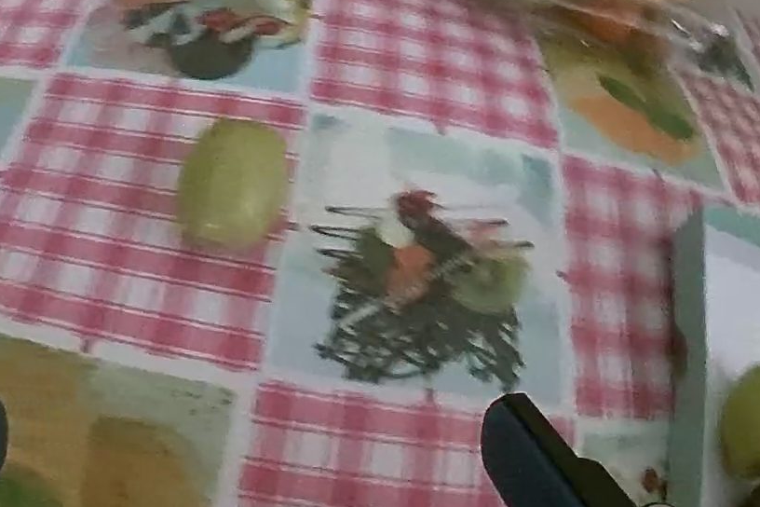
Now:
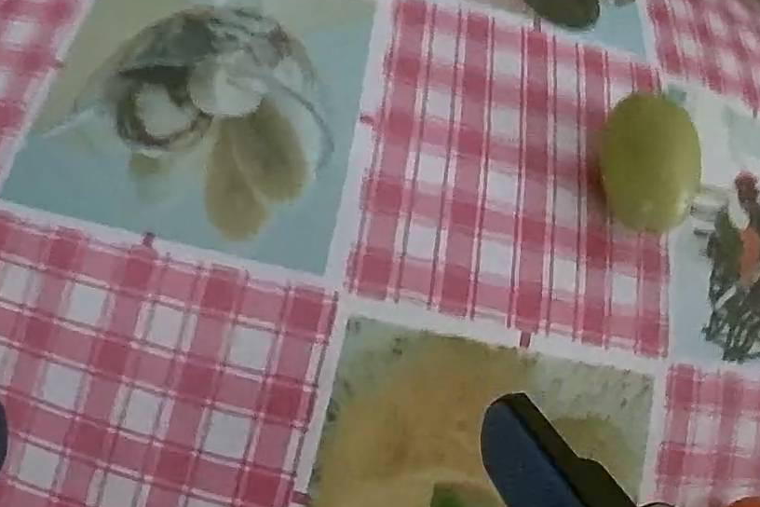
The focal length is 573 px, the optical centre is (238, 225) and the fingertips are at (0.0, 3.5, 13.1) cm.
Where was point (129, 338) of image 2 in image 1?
out of view
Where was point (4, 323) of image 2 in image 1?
out of view
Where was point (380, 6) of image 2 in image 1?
[39, 83]
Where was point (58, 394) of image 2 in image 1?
out of view
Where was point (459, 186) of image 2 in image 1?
[57, 222]
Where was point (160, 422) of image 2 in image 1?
out of view
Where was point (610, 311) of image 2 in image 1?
[189, 326]
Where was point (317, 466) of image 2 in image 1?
out of view
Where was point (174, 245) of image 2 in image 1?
out of view
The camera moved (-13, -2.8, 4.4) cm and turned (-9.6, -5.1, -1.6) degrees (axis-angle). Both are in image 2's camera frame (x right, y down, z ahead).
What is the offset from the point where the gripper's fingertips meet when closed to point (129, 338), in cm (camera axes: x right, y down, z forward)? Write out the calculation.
In image 1: out of view, so can't triangulate
Depth by eye ≈ 17.2 cm
Right of the camera ≈ -3.4 cm
Down from the camera ≈ 3.5 cm
From the fingertips = (right, down, depth) - fingertips = (-3.4, 3.5, 17.2) - (0.0, 3.5, 13.1) = (-3.4, 0.0, 4.1) cm
If I closed now, would that point be between the fingertips? no
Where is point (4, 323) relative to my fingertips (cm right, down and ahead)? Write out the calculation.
In image 1: out of view, so can't triangulate
Depth by eye ≈ 17.5 cm
Right of the camera ≈ -7.7 cm
Down from the camera ≈ 3.2 cm
From the fingertips = (right, down, depth) - fingertips = (-7.7, 3.2, 17.5) - (0.0, 3.5, 13.1) = (-7.7, -0.3, 4.4) cm
If I closed now, would that point be between the fingertips? no
